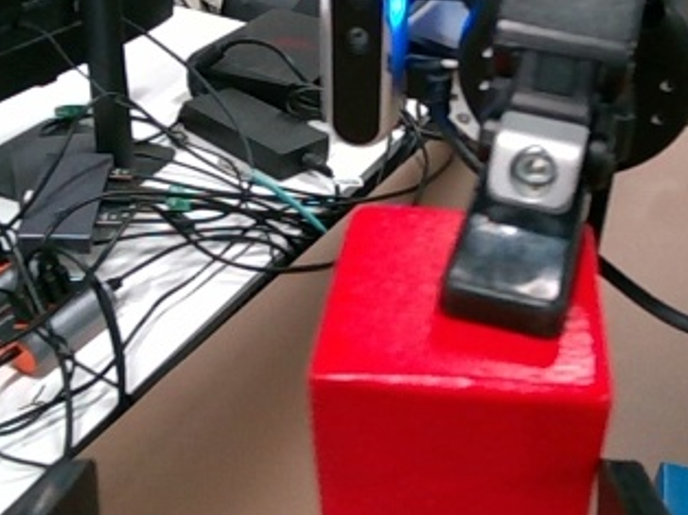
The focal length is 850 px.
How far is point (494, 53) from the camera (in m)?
0.195
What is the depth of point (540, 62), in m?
0.186
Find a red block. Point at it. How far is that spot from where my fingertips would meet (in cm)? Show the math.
Where the fingertips would meet: at (350, 479), depth ≈ 16.4 cm
Red block: at (456, 428), depth ≈ 15.8 cm
Ahead = object depth - fingertip depth = 15.8 - 16.4 = -0.6 cm
Right of the fingertips ≈ 2.0 cm
Down from the fingertips ≈ -1.2 cm
Straight-line distance = sqrt(ahead^2 + right^2 + down^2) = sqrt((-0.6)^2 + 2.0^2 + (-1.2)^2) = 2.4 cm
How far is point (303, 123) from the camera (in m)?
1.044
